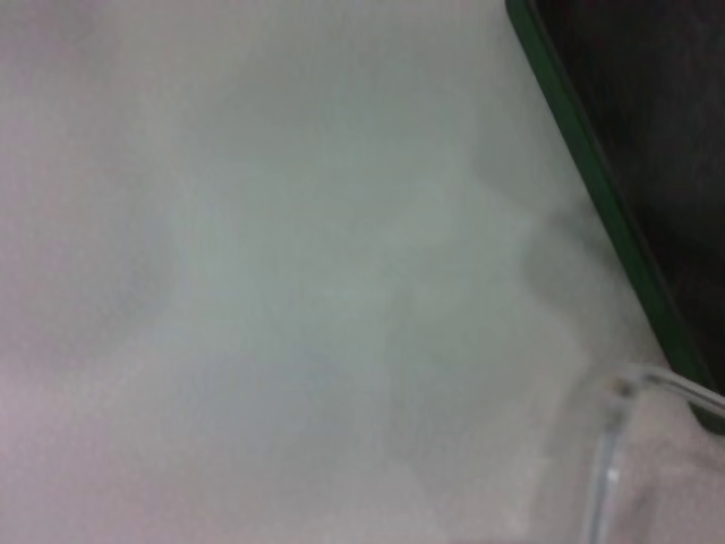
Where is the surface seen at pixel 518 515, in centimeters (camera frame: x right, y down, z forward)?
(4.4, 7.2, 20.7)

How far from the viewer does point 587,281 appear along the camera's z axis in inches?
8.80

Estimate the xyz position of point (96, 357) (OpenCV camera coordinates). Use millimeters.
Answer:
(-86, 26, 217)

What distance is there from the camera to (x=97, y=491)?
0.208 meters

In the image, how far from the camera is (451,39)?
0.777 feet

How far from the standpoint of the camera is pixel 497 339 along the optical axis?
0.219m

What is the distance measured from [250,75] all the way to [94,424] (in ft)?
0.409

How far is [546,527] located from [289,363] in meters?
0.092

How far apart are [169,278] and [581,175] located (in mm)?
140

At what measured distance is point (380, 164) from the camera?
0.751ft

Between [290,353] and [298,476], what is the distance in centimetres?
3.7

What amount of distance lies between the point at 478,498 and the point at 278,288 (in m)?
0.090

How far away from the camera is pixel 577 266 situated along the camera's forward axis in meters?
0.224

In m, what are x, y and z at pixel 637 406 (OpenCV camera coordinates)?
(0.083, 0.041, 0.216)

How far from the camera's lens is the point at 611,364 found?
8.60 inches

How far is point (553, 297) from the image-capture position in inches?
8.75

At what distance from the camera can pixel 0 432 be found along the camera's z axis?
0.212 meters

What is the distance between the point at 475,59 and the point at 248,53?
0.255 feet
